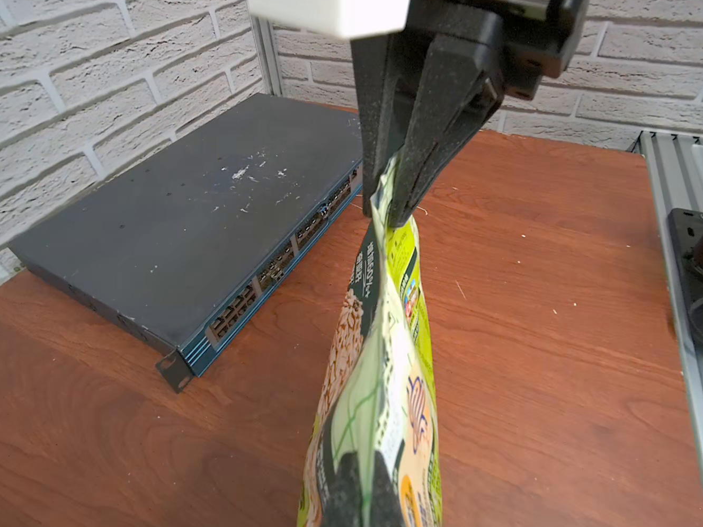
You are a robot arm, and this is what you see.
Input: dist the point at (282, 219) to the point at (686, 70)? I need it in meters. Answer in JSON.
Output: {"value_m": 0.619}
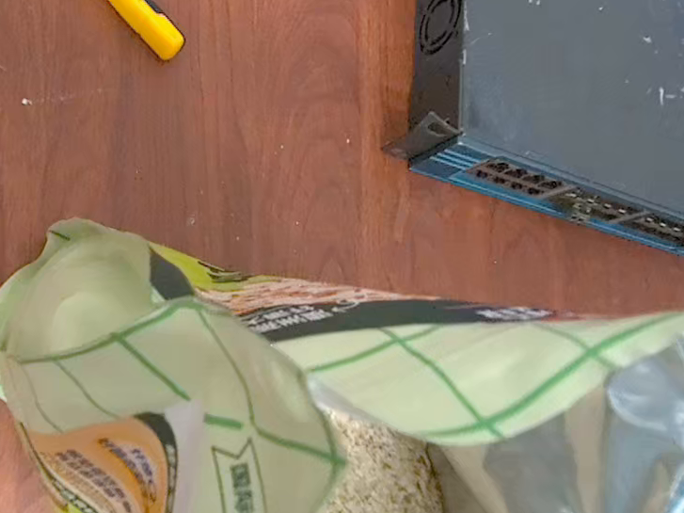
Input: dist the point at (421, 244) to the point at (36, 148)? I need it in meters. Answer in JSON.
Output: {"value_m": 0.215}
